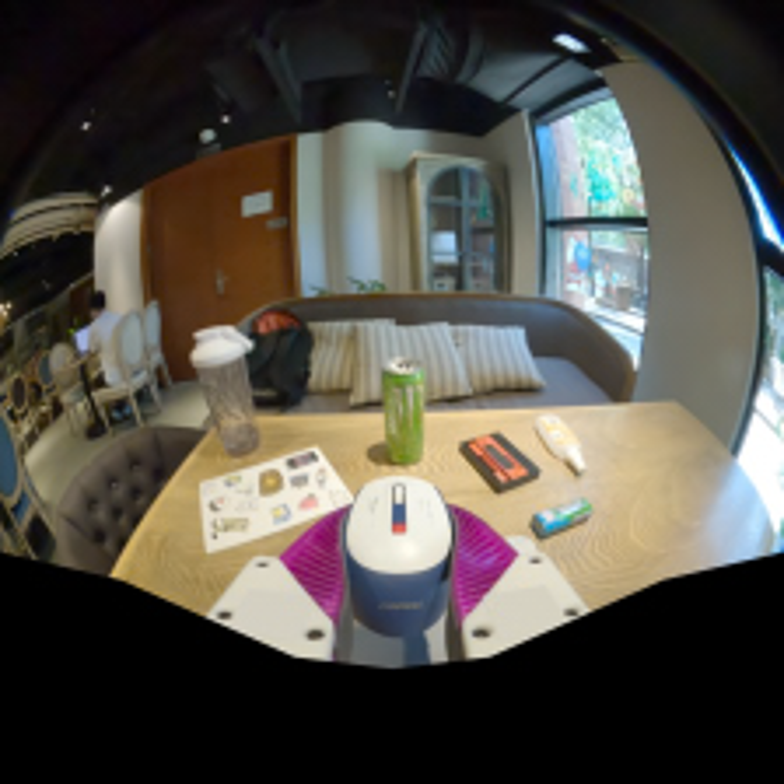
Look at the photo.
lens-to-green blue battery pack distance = 0.308m
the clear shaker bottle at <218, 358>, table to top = 0.209m
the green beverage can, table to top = 0.149m
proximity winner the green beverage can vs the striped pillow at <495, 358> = The green beverage can
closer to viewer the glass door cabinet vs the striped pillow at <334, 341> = The striped pillow
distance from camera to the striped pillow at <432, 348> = 1.284m
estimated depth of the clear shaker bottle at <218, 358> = 0.403m
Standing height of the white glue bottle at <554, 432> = 0.018m
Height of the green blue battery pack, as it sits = 0.021m
